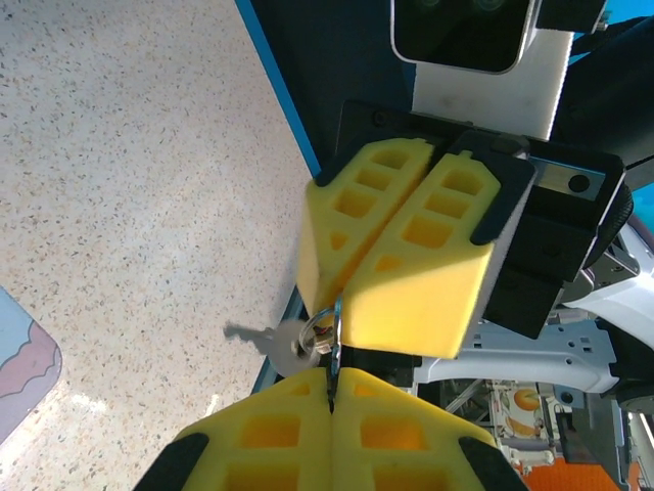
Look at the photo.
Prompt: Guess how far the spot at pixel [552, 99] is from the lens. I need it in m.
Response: 0.128 metres

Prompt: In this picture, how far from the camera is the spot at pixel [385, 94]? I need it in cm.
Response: 60.4 centimetres

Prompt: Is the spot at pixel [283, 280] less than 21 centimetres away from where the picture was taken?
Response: no

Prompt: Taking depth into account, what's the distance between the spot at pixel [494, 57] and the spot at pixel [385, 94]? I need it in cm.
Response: 51.3 centimetres

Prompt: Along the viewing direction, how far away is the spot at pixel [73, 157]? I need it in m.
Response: 0.271 metres

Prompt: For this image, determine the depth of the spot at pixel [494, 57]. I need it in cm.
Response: 12.2 centimetres

